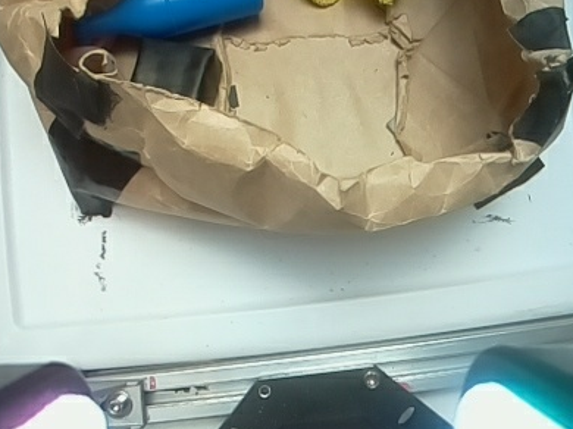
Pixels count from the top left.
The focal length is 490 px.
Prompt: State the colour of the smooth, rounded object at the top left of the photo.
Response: Blue

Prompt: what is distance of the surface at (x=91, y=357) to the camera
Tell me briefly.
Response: It's roughly 28.2 centimeters from the lens.

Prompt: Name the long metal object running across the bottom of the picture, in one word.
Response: Rail

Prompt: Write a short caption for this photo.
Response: Open container with taped edges on a white surface

